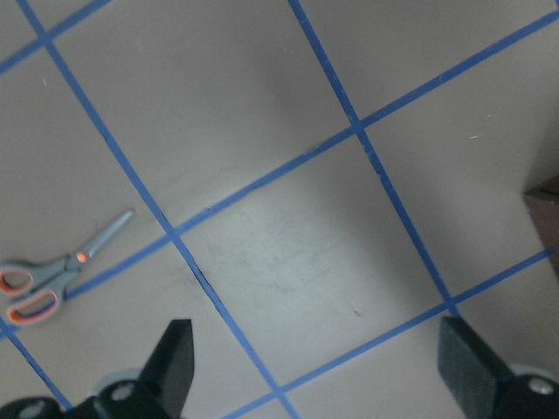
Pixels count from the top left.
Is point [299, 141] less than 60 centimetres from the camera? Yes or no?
Yes
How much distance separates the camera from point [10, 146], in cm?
~44.6 centimetres
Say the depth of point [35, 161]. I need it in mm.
~447 millimetres
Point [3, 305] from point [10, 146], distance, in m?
~0.188 metres
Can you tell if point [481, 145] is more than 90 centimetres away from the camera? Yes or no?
No
